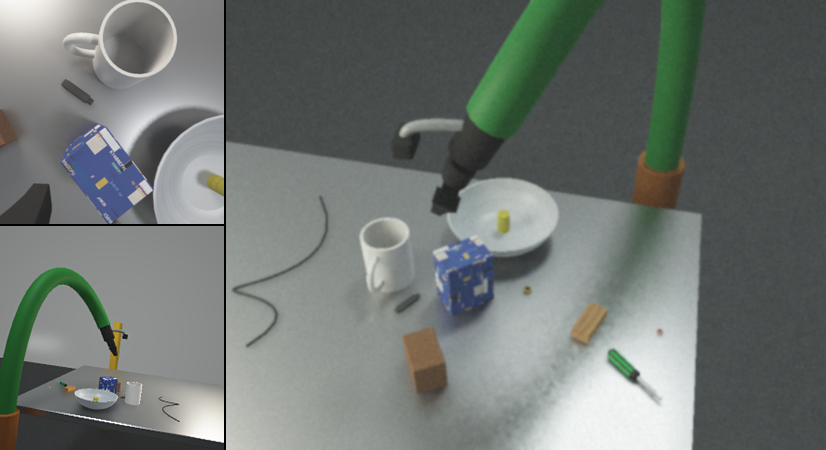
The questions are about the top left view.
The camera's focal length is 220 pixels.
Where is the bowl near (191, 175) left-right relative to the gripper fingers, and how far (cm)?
That's 11.0 cm right.

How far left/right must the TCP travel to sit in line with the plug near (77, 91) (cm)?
Maybe 4.7 cm left.

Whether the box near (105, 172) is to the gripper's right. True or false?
false

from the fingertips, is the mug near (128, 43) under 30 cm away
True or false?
true

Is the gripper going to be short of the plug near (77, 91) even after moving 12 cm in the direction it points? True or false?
true

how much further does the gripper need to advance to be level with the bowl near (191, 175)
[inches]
Approx. 6.7 in.

